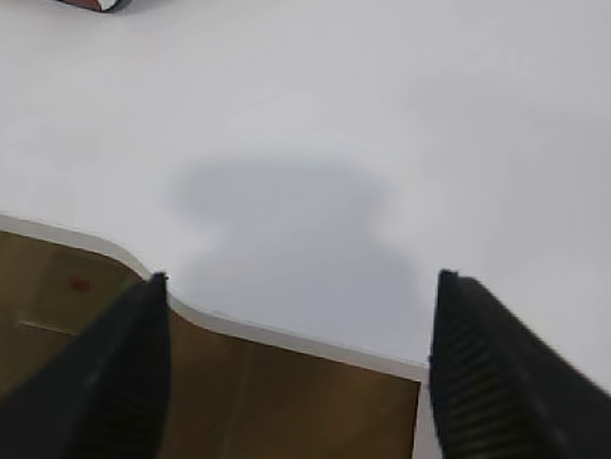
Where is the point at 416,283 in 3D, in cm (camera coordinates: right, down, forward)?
(5.2, 2.5, 35.0)

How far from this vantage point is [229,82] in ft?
1.315

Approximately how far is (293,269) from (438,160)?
0.337ft

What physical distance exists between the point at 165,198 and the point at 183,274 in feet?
0.139

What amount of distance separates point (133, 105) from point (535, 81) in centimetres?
23.1

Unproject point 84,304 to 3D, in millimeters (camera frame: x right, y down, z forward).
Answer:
(-361, 121, 1217)

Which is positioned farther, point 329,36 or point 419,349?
point 329,36

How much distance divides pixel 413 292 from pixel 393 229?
3.4 centimetres

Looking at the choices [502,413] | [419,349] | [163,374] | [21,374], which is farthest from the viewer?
[21,374]

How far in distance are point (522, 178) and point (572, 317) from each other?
0.259 ft

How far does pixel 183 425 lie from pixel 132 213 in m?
0.843

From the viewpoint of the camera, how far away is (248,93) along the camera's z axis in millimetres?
399

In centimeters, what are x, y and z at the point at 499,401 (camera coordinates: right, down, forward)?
(2.4, 2.1, 9.1)

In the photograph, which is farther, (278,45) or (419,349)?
(278,45)

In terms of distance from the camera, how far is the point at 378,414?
1181 mm

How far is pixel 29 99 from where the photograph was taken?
38.1 centimetres

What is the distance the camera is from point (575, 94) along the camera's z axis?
1.388 ft

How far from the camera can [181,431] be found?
1.132 meters

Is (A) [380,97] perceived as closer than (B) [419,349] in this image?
No

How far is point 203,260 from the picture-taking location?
34.5 centimetres

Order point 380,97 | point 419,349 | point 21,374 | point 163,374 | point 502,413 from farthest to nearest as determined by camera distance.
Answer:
point 21,374 > point 380,97 > point 419,349 > point 163,374 > point 502,413

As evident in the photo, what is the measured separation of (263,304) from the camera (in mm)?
338

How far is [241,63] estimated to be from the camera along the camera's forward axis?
409mm
